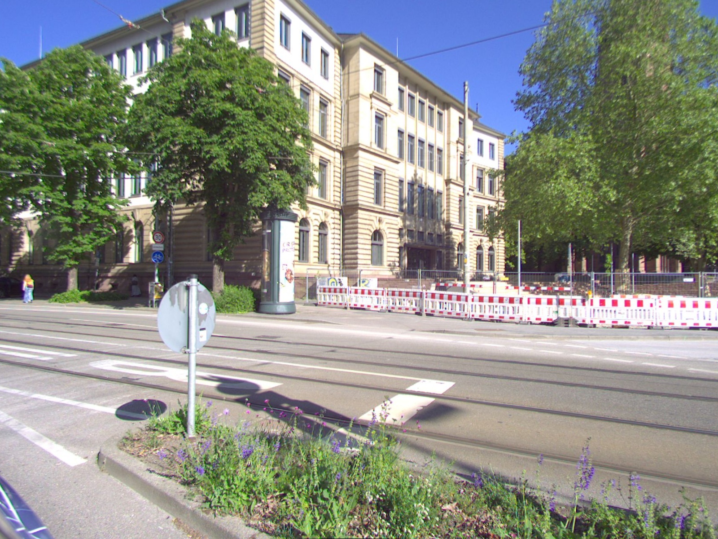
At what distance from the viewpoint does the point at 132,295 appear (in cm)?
3140

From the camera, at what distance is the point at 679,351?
1014 centimetres

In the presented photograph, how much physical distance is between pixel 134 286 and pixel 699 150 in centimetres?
3477

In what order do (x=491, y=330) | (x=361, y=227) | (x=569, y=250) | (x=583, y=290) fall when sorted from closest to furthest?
(x=491, y=330), (x=361, y=227), (x=583, y=290), (x=569, y=250)

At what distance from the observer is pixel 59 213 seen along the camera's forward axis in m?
24.9

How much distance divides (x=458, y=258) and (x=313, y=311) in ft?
95.7

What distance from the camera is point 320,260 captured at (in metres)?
33.3

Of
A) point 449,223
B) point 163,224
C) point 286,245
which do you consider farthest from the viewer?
point 449,223

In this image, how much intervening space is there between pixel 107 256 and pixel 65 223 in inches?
362

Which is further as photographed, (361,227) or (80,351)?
(361,227)

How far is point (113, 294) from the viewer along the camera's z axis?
94.6ft

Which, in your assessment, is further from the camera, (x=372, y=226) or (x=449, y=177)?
(x=449, y=177)

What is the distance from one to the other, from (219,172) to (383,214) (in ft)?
67.3

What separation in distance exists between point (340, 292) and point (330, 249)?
37.9ft

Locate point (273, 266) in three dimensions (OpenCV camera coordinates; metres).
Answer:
(-3.69, -0.13, 19.22)

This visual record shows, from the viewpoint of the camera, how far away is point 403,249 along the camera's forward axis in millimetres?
39834

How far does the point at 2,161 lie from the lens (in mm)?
21567

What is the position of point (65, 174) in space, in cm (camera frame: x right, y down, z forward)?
(-1851, -580, 2807)

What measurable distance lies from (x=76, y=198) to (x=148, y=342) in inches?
750

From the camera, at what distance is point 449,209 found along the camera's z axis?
1787 inches

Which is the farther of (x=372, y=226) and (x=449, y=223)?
(x=449, y=223)

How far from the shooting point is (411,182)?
134ft

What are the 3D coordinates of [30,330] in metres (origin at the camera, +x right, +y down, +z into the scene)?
(-9.74, 1.75, 13.22)
